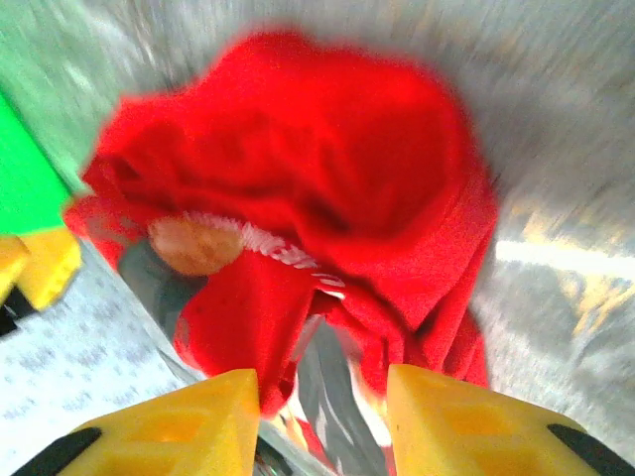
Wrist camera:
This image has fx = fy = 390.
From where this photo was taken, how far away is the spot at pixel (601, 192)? 8.3 centimetres or so.
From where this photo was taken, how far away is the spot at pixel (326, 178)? 11.6 centimetres or so.
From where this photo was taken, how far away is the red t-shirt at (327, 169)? 11.5 centimetres or so.
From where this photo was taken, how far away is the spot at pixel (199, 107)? 14.3 centimetres or so.
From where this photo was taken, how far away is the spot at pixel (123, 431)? 6.3 centimetres or so.
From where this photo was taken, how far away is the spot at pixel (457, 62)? 8.8 centimetres or so.
